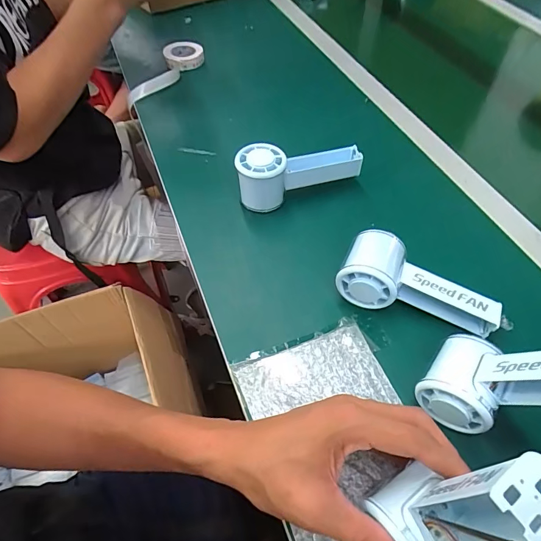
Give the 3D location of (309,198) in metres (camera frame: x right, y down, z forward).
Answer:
(0.050, -0.092, 0.487)

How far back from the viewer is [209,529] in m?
0.456

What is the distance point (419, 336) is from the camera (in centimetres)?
37.1

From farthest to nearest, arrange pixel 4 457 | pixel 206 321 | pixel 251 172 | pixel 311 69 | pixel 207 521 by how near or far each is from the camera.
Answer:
pixel 206 321 → pixel 311 69 → pixel 207 521 → pixel 251 172 → pixel 4 457

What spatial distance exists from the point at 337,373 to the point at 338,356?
1.7cm

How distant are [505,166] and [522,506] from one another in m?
1.867

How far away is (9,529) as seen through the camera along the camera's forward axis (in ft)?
1.078

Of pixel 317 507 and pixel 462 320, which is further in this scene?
pixel 462 320

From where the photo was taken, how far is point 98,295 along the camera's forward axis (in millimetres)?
770

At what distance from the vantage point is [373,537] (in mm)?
216

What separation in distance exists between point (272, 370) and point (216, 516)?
0.271 m

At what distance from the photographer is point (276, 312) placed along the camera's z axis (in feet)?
2.153

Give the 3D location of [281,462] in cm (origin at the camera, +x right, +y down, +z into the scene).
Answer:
(0.7, 12.1, 23.7)

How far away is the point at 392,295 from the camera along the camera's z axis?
1.143 ft

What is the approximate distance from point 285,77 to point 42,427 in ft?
2.155

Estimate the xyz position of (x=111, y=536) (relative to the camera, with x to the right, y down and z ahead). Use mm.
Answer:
(-156, 263, 379)

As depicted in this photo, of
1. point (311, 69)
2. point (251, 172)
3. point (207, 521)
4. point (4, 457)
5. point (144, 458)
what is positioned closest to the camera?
point (144, 458)

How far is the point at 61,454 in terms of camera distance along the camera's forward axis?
308 mm

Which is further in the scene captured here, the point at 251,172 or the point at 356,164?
the point at 356,164

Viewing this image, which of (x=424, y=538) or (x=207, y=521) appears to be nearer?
(x=424, y=538)

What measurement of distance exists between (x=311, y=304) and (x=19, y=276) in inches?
23.49

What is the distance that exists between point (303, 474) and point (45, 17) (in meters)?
0.718

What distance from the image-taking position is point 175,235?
731mm
